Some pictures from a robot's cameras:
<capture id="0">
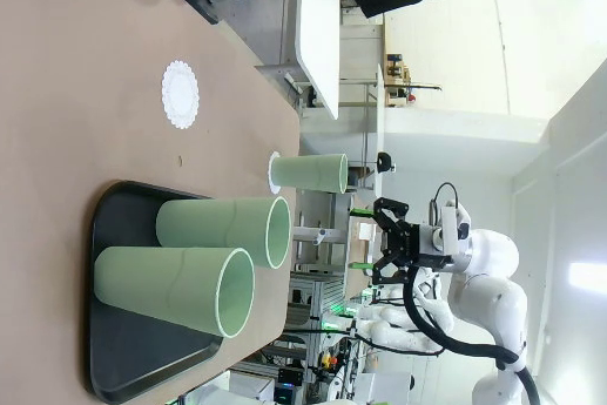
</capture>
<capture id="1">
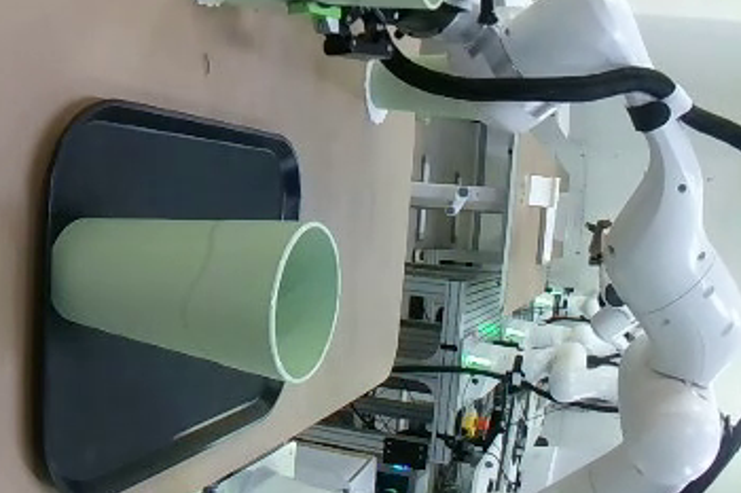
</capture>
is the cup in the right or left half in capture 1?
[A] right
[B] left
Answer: B
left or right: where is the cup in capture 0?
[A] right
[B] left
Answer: B
